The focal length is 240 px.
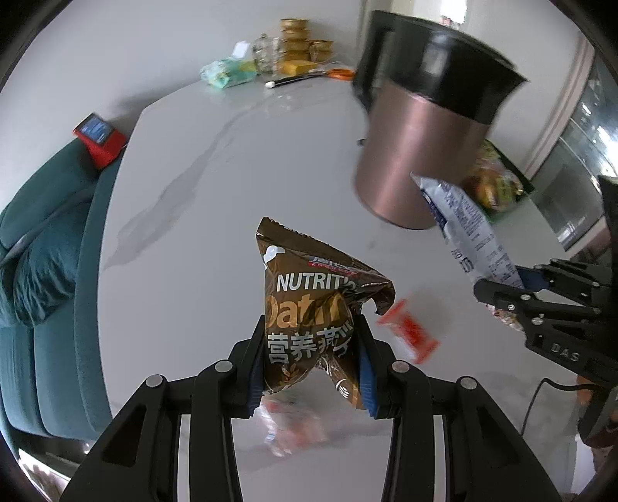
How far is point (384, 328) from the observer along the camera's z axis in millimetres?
217

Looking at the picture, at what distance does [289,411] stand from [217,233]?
0.668 ft

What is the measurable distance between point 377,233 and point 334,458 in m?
0.245

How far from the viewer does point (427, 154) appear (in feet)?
0.621

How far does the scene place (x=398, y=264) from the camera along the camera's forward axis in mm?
252

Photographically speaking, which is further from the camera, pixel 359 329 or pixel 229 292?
pixel 229 292

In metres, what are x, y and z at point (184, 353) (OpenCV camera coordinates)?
(-0.121, 0.091, 0.193)

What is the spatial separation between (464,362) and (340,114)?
0.480m

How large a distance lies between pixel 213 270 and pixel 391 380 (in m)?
0.215

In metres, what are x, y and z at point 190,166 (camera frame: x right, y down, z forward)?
(-0.188, -0.148, 0.321)

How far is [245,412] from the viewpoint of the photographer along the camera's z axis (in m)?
0.061

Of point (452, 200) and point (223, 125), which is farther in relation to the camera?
point (223, 125)

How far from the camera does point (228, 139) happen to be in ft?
1.175

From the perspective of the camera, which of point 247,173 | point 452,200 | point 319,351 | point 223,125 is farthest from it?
point 223,125

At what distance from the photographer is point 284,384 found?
0.085 m

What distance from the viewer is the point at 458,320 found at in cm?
22.1

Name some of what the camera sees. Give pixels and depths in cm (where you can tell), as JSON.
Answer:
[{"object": "brown oatmeal packet", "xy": [309, 304], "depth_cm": 8.6}, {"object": "teal sofa", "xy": [45, 239]}, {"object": "orange-red packet", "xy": [410, 331], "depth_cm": 20.0}, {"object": "green bag", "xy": [227, 70], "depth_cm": 44.8}, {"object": "white table", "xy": [231, 173], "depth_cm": 31.3}]

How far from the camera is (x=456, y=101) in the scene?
136mm
